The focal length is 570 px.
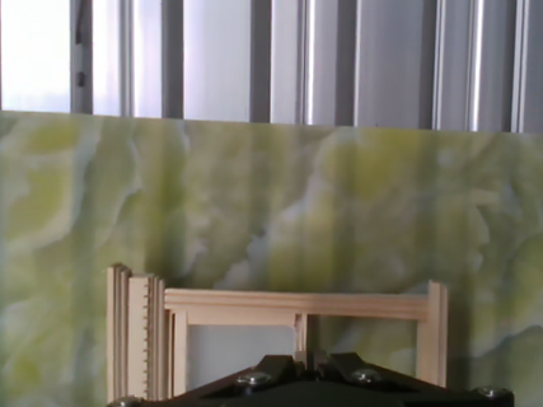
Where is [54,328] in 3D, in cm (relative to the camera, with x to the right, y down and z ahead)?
(-9.8, 5.7, 27.2)

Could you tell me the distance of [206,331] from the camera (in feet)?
0.875

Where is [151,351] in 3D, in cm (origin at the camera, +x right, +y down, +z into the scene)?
(-5.1, 6.4, 25.4)

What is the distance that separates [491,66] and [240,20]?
0.119 m

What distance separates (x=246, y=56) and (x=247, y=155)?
0.045 meters

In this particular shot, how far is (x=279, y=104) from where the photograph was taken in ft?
0.875

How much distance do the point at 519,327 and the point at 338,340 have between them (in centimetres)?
8.9

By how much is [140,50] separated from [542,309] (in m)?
0.225

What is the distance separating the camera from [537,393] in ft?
0.896

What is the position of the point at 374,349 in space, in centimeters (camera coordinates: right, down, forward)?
(4.9, 7.0, 27.1)

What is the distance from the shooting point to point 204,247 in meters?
0.269

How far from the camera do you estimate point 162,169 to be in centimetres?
26.7

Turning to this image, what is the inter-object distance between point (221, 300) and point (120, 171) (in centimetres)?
7.5

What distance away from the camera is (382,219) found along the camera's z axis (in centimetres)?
26.8

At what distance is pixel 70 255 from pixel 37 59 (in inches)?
3.47

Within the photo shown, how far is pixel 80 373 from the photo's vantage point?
27.3 centimetres

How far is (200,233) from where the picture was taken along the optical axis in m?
0.269

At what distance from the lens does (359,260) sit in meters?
0.270
